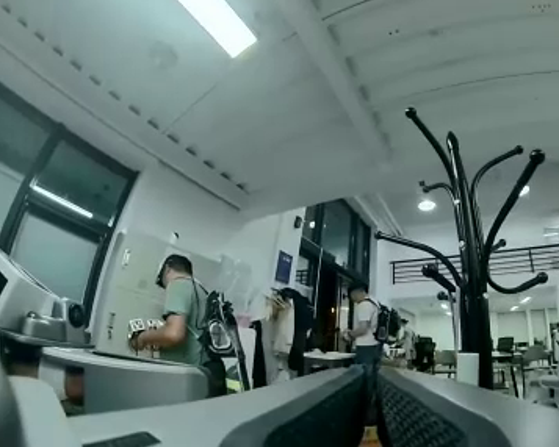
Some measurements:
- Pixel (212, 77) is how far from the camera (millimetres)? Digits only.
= 1821
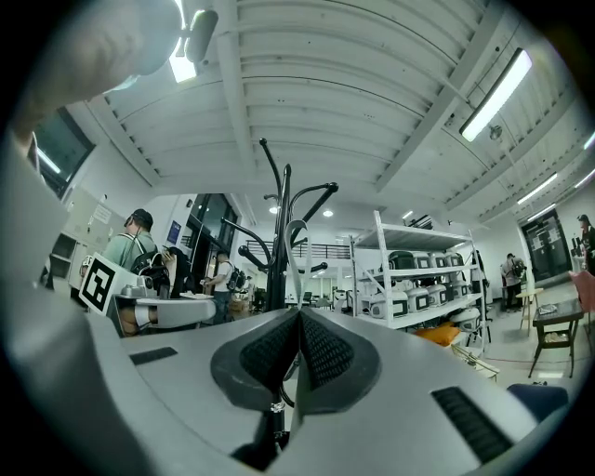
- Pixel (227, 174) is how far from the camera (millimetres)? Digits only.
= 1894
